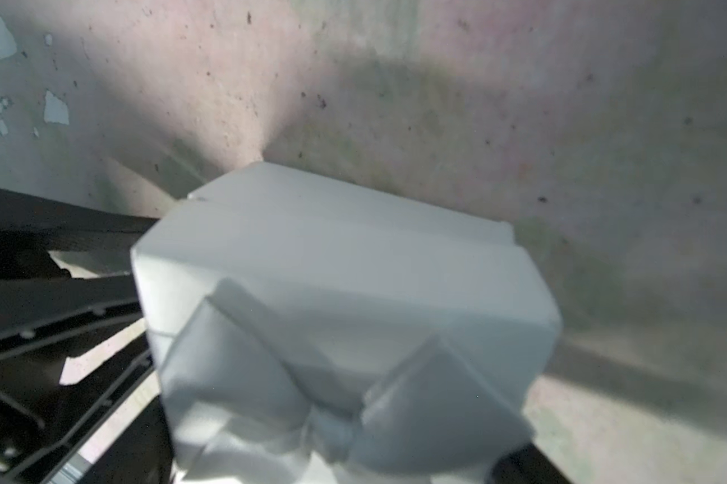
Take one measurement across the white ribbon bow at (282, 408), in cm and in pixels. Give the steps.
Physical size ≈ 6.4 cm
Edge pixels: (160, 379), (497, 460)
Apparent size = √((497 - 160)² + (460 - 379)²) = 347 px
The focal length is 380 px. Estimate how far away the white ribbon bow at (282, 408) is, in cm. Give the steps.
Depth = focal length × physical size / apparent size = 380 × 6.4 / 347 = 7.0 cm
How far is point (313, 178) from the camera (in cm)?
10.5
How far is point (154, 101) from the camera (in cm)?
12.7
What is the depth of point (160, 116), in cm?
12.8
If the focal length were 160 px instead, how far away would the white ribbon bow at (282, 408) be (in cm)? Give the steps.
Depth = focal length × physical size / apparent size = 160 × 6.4 / 347 = 3.0 cm
